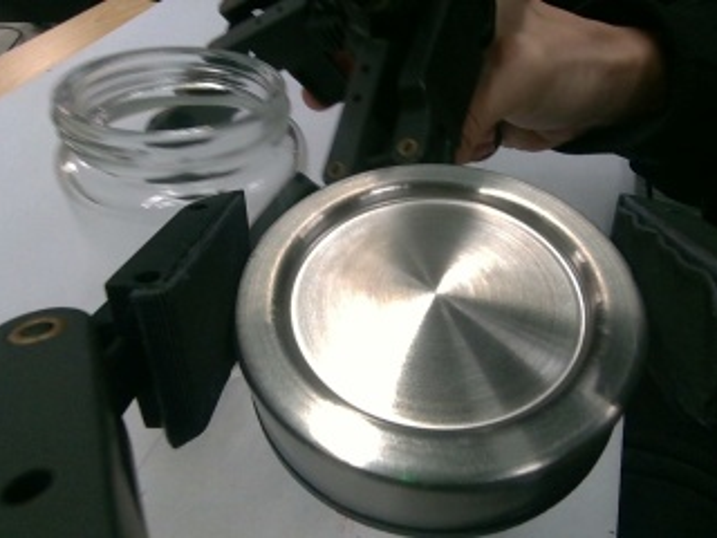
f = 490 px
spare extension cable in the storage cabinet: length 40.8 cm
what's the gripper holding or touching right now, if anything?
It has a round brushed-metal lid between its black jaws.
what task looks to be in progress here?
taking the lid off a jar or putting it on
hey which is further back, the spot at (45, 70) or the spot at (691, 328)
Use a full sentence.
Between the spot at (45, 70) and the spot at (691, 328), the more distant from the lens is the spot at (45, 70).
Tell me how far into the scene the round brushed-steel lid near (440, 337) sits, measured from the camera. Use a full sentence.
The photo places the round brushed-steel lid near (440, 337) at a depth of 0.082 metres.
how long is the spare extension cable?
40.8 cm
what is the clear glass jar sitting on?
a white tabletop
